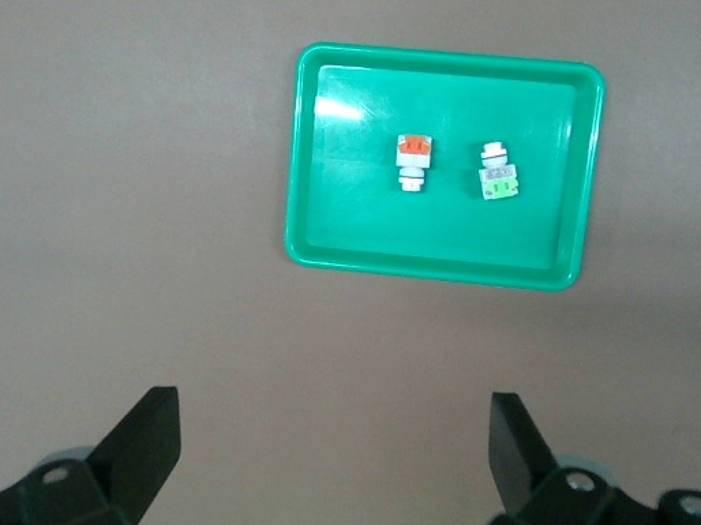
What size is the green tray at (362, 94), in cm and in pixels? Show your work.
Real size ~ 34.0 cm
Edges: (290, 153), (592, 179)
Size in pixels = sqrt((592 - 290)**2 + (179 - 153)**2) = 303 px
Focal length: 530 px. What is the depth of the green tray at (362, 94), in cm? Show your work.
Distance from the camera = focal length * real size / size in pixels = 530 * 34.0 / 303 = 59.5 cm
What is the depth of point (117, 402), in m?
0.677
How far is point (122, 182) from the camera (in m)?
0.638
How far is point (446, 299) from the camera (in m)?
0.633
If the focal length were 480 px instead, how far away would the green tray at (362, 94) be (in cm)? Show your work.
Distance from the camera = focal length * real size / size in pixels = 480 * 34.0 / 303 = 53.9 cm
